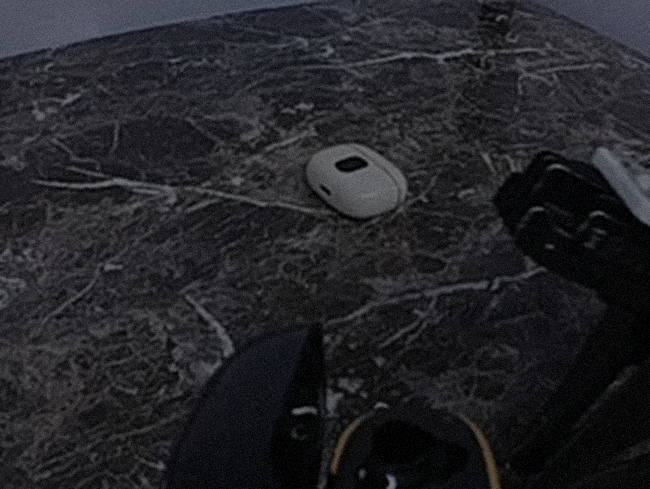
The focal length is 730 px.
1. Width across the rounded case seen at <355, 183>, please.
~2 inches.
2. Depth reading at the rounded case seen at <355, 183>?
~15 inches.
